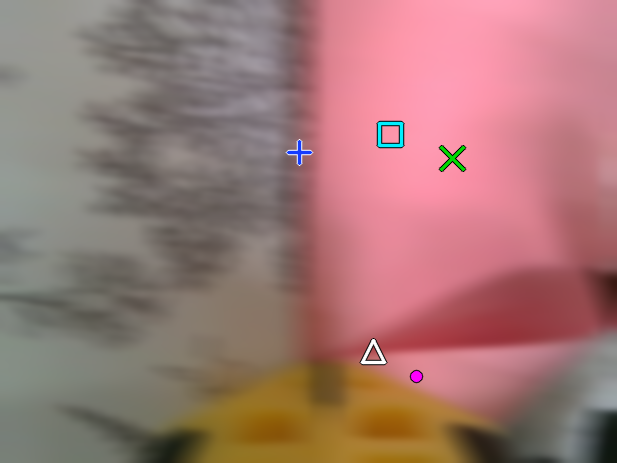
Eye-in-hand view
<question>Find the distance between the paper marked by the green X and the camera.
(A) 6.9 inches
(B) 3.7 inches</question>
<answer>B</answer>
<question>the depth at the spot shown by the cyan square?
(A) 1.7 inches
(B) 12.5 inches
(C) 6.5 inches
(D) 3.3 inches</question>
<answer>D</answer>
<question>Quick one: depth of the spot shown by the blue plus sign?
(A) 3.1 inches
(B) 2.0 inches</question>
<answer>A</answer>
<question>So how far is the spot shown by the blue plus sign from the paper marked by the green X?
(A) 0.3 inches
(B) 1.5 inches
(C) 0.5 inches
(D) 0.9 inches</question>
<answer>B</answer>
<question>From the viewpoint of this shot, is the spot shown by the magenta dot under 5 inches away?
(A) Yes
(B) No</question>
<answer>A</answer>
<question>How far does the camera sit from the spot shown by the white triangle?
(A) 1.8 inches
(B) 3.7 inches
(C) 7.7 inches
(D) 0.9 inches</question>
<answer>B</answer>
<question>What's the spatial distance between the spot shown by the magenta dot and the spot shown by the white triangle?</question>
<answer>0.6 inches.</answer>
